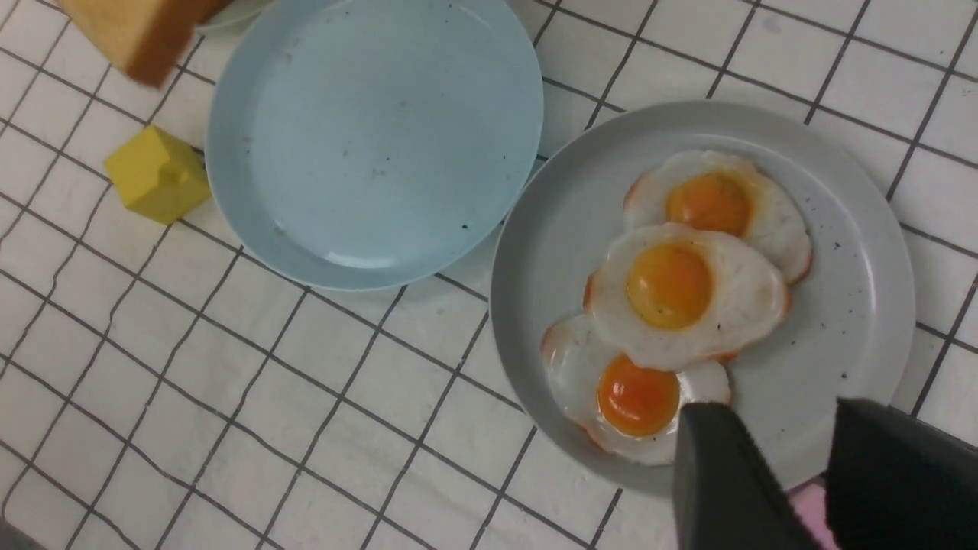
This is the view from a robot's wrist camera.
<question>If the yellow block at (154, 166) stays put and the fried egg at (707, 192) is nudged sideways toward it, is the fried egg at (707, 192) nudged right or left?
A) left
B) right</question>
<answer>A) left</answer>
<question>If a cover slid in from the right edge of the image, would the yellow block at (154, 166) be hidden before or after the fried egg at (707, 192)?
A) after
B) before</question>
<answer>A) after</answer>
